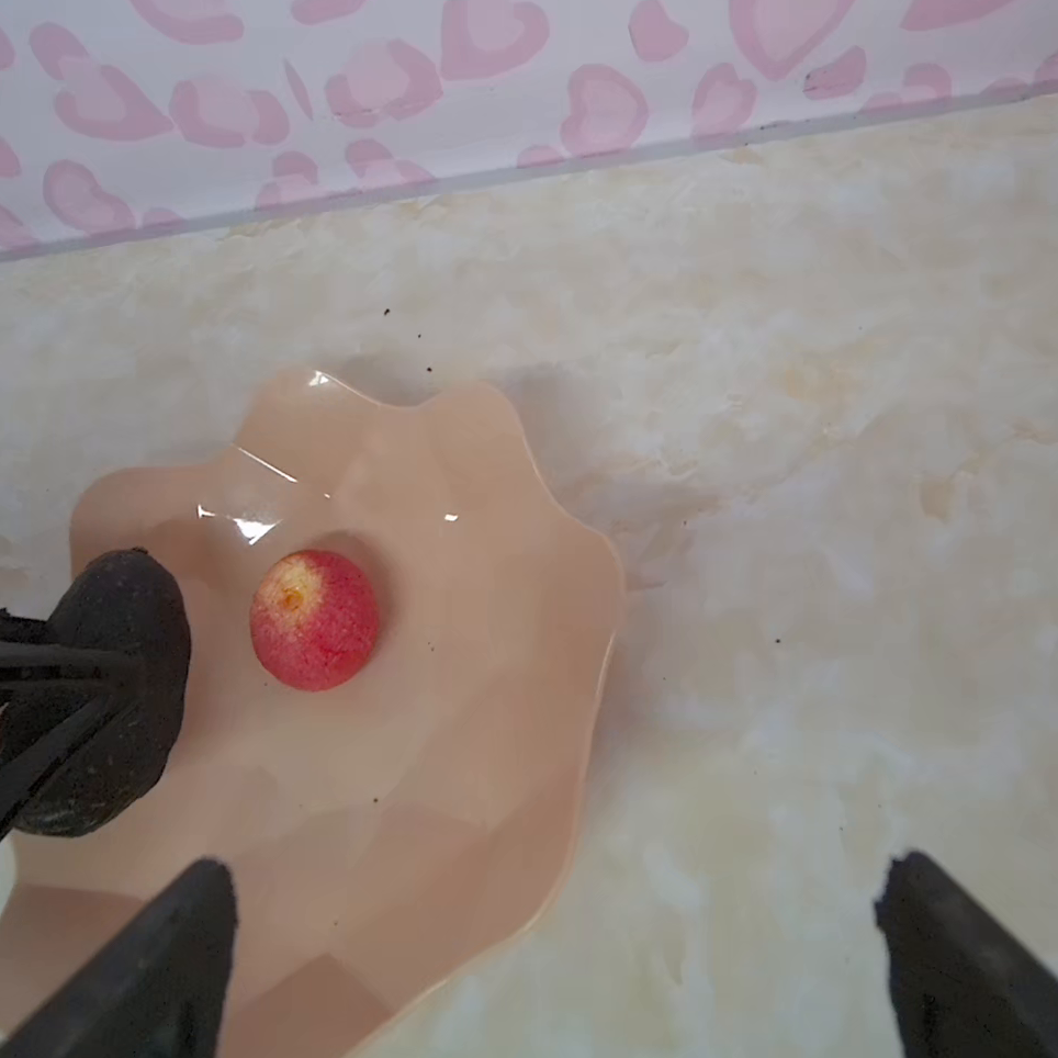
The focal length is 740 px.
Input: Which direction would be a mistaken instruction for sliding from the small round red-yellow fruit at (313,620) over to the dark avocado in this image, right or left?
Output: right
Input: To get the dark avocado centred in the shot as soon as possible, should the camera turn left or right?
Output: left
